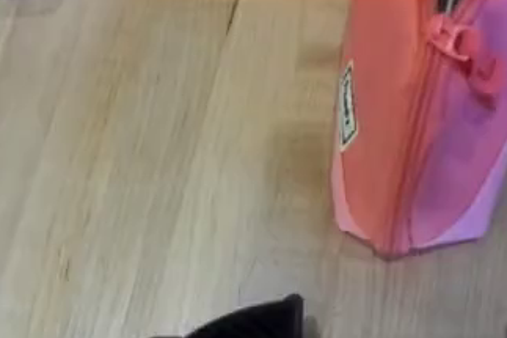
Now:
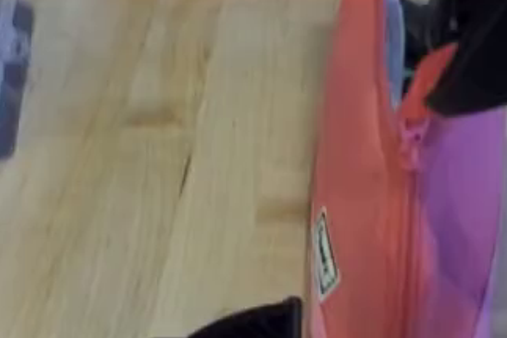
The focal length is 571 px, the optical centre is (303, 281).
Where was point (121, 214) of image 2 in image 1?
[171, 49]
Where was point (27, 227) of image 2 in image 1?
[86, 57]
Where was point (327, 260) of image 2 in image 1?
[349, 112]
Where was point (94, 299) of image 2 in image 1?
[146, 130]
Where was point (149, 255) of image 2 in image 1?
[195, 92]
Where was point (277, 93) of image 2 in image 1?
out of view
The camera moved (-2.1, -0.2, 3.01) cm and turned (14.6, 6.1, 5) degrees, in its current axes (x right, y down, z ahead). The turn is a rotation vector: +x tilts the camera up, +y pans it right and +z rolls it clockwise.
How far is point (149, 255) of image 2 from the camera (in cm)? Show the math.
Same point in image 1: (195, 92)
Lens distortion: small
Corrected for the turn = (195, 92) rotated by (-14.6, -6.1, -5) degrees = (127, 253)
Disparity in x = 127 - 149 = -22 px
Pixels from centre = 127 - 303 = -176 px
Depth = (focal length * move right - pixels from centre * move ahead) / disparity = (571 * (-2.1) - (-176) * 3.01) / (-22) = (-1199.1 - (-529.76)) / (-22) = -669.34 / (-22) = 30.4 cm
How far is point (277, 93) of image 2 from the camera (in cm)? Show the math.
Same point in image 1: out of view, so can't triangulate
Estimated depth: about 35.5 cm
